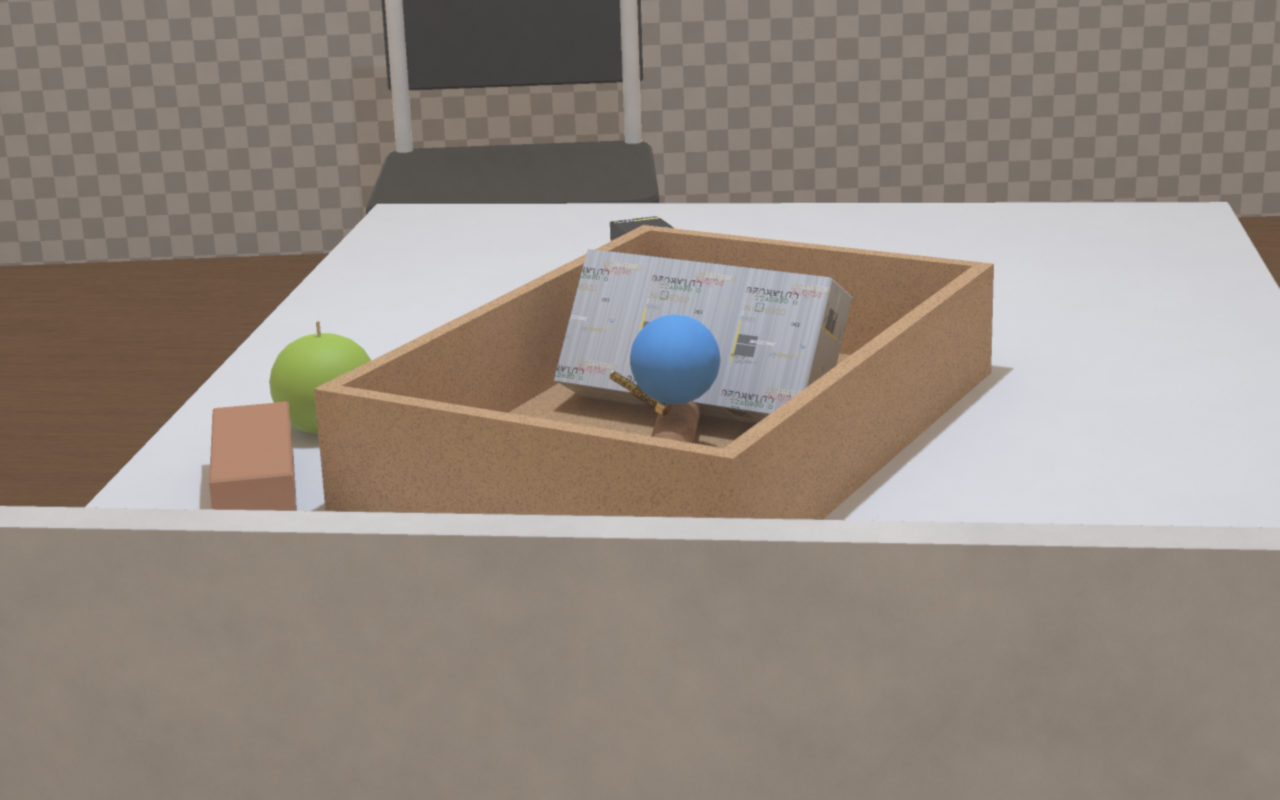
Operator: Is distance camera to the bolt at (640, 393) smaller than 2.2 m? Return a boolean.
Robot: True
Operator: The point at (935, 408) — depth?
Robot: Looks like 1.27 m.
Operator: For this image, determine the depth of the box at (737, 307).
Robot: Around 1.25 m.
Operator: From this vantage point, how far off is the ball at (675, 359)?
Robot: That's 1.18 m.
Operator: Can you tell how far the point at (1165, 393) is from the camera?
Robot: I'd estimate 1.31 m.
